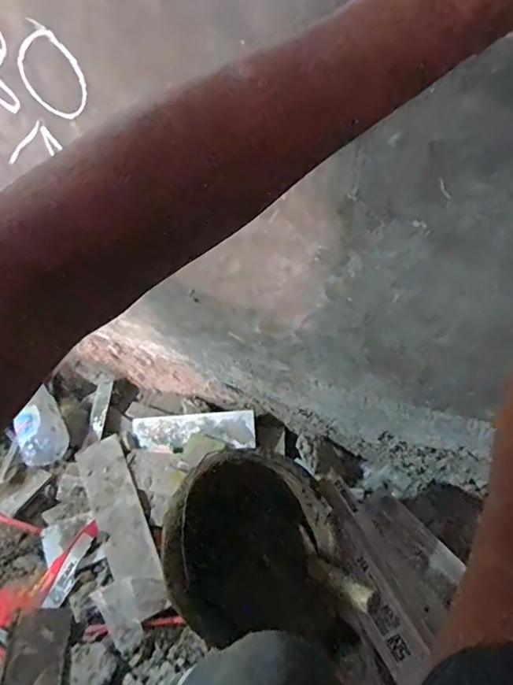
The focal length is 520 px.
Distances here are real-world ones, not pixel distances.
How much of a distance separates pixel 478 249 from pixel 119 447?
0.77 meters

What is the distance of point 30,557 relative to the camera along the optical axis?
2.986 feet

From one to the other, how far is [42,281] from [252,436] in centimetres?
73.8

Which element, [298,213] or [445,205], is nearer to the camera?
[445,205]

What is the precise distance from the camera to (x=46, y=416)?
1014mm

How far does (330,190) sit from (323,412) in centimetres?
45.3

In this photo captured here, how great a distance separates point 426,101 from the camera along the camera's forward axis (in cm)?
40.3

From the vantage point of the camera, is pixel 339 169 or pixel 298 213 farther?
pixel 298 213

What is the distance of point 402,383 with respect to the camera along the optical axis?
70.0 cm

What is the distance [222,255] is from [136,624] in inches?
23.80

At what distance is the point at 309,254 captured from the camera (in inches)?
23.01

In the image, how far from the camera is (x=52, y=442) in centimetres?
99.5

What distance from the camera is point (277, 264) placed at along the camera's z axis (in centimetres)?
61.7

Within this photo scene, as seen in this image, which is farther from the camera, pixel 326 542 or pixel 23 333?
pixel 326 542

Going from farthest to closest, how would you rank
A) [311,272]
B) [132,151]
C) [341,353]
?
[341,353]
[311,272]
[132,151]

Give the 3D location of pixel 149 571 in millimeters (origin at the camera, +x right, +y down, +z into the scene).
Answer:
(-178, 378, 858)

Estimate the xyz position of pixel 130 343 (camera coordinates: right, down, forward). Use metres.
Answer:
(-0.233, 0.002, 0.956)

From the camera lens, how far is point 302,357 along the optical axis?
2.489ft

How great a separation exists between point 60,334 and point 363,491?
30.61 inches

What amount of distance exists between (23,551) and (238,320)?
581 millimetres

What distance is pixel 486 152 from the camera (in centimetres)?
41.9

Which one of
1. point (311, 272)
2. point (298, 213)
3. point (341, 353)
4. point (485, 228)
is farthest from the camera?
point (341, 353)

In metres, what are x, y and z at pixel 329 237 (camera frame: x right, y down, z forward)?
(0.078, -0.112, 0.554)
